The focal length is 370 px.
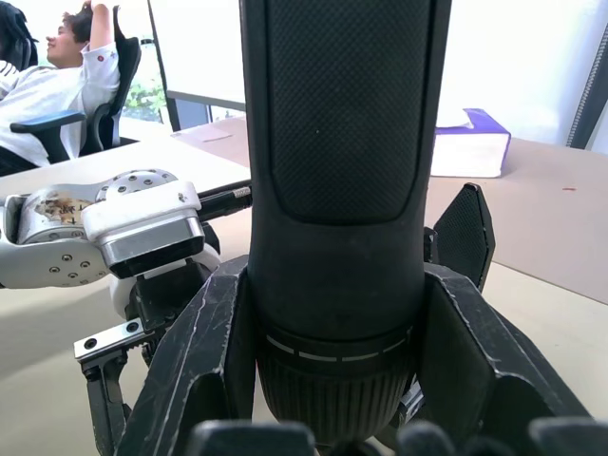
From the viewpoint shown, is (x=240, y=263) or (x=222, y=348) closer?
(x=222, y=348)

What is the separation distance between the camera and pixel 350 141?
0.198ft

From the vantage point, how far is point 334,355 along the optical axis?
74 millimetres

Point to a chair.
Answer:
(129, 68)

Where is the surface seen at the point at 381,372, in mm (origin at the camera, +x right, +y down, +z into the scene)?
(17, 31, 78)

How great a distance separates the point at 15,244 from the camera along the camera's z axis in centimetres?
21.1

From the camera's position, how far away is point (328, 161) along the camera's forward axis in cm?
6.1

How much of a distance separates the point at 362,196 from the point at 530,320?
0.25 metres

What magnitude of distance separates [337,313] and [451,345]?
0.02 metres

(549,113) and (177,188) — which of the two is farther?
(549,113)

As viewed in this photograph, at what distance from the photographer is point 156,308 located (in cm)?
18.3

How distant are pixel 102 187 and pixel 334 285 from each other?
230mm

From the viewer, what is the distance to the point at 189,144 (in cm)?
66.1

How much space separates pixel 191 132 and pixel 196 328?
2.366 feet

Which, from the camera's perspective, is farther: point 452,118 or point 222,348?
point 452,118

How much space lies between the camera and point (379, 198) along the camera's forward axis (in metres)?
0.06

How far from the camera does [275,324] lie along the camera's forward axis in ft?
0.25

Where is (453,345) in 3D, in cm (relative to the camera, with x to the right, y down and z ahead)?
(2.8, 2.2, 6.7)
